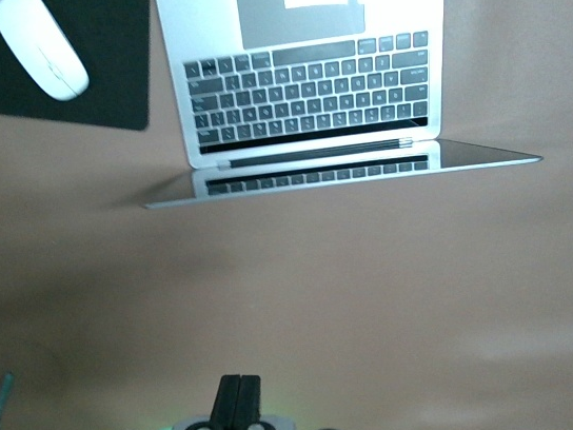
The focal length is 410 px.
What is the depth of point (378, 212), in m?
0.523
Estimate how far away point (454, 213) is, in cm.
52.5
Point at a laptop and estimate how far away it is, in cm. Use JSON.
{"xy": [309, 88], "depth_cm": 46.2}
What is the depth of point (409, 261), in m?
0.550
